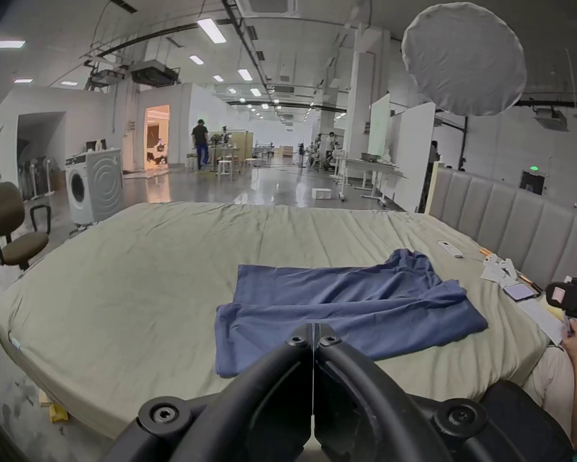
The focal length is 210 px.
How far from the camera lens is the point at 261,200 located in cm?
337.4

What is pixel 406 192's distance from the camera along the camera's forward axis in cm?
304.5

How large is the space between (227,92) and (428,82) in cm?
768.8

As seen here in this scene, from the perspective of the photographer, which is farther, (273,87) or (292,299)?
(273,87)

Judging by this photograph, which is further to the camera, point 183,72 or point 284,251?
point 183,72

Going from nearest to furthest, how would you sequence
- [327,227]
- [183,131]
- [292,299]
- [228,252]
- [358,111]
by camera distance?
[292,299], [228,252], [327,227], [358,111], [183,131]

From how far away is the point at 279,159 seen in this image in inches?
269.52

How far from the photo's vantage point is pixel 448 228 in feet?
3.352

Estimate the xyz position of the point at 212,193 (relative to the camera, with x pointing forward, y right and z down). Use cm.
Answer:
(367.7, -135.8, -66.1)

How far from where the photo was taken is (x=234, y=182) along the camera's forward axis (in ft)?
14.957

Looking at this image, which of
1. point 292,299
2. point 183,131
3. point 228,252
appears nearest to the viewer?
point 292,299

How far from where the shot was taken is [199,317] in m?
0.402

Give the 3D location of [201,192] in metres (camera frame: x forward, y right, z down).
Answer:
(3.734, -1.599, -0.699)

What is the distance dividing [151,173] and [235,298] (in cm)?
656.9

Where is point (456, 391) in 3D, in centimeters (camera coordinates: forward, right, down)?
(22.1, 27.9, 28.1)

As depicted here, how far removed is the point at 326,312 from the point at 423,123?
10.715 ft

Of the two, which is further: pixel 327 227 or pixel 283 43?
pixel 283 43

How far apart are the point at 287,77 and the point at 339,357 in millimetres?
8795

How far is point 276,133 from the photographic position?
694.6 centimetres

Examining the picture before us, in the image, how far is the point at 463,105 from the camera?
959 mm

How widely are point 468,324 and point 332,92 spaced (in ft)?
26.753

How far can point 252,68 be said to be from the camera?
604.9 centimetres

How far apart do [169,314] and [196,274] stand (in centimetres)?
16.0
